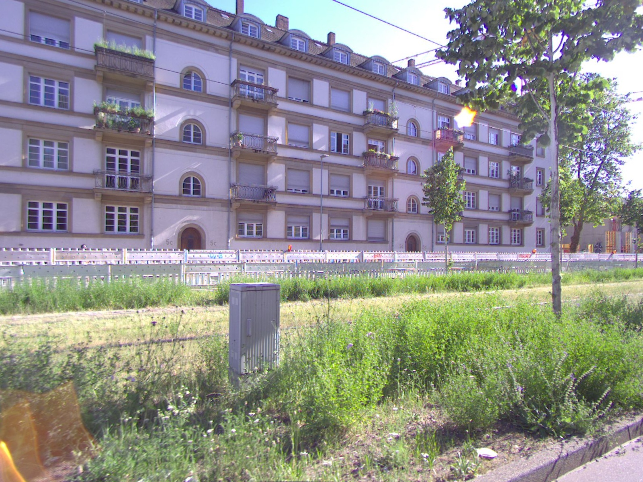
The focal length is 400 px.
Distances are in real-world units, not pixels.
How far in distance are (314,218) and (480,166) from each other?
1984cm

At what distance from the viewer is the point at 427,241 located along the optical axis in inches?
1390

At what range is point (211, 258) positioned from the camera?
15665 mm

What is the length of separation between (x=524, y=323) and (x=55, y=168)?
2297cm

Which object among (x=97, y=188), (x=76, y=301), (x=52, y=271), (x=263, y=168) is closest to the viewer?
(x=76, y=301)

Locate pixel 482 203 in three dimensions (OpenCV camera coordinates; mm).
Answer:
(15539, -3500, 39455)

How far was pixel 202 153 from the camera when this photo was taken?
2451cm

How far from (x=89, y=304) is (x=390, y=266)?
12332 mm

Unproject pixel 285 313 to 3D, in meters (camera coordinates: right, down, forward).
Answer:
(-0.85, 1.60, 9.11)

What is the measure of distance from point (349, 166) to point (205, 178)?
452 inches

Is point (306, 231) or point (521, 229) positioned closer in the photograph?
point (306, 231)

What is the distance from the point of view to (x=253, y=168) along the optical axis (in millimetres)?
26547

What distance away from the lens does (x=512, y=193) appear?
4220 centimetres

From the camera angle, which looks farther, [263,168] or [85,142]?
[263,168]

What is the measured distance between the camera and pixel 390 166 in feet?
104

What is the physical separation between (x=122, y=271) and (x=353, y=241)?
20823mm

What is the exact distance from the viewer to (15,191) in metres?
19.2

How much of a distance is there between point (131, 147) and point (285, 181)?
10.1 metres

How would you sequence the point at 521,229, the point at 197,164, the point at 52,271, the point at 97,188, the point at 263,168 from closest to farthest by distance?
the point at 52,271 < the point at 97,188 < the point at 197,164 < the point at 263,168 < the point at 521,229

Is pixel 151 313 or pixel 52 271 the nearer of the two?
pixel 151 313

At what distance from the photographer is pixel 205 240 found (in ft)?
80.4

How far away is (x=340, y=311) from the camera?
362 inches

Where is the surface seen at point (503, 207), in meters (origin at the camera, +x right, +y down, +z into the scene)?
(18.40, -3.24, 41.28)
